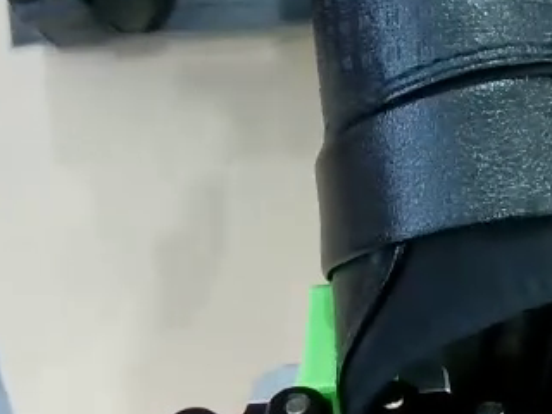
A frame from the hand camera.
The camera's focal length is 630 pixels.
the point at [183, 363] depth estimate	37 centimeters
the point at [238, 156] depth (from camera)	35 centimeters
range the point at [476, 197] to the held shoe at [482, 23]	3 centimeters
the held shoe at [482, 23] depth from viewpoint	9 centimeters
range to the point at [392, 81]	10 centimeters
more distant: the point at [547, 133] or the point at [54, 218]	the point at [54, 218]
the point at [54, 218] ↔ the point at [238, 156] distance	12 centimeters
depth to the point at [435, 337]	9 centimeters
